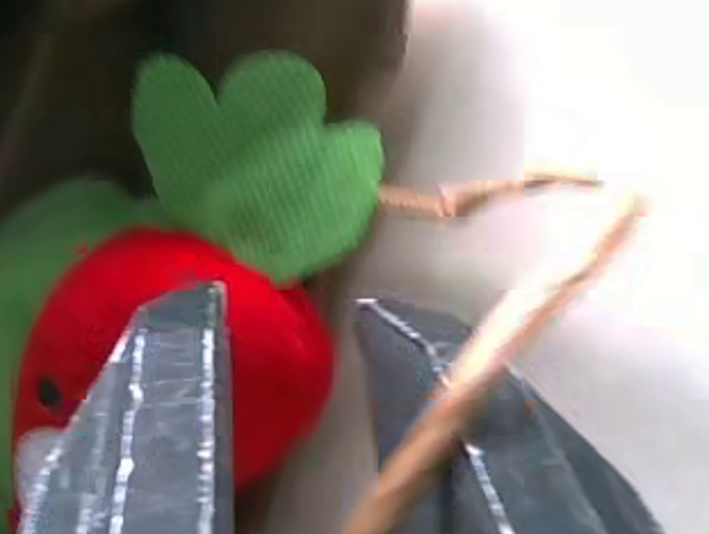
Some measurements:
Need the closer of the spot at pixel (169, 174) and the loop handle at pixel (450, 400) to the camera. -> loop handle at pixel (450, 400)
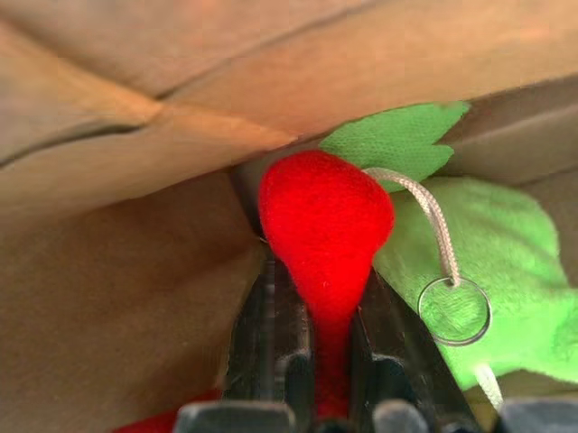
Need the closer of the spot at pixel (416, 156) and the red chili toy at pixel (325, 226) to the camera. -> red chili toy at pixel (325, 226)
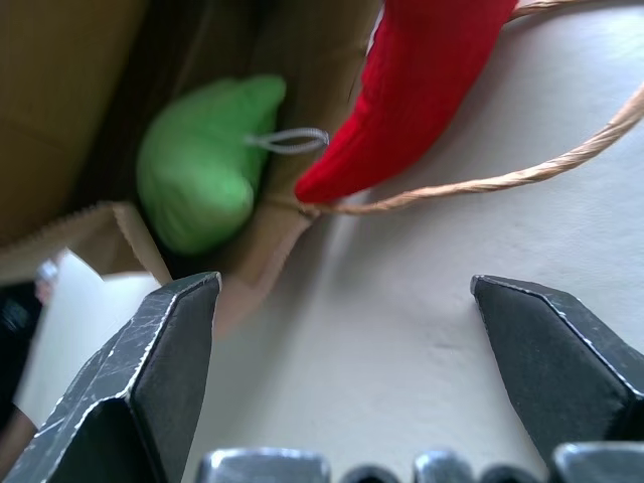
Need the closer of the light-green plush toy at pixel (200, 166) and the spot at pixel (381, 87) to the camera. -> spot at pixel (381, 87)
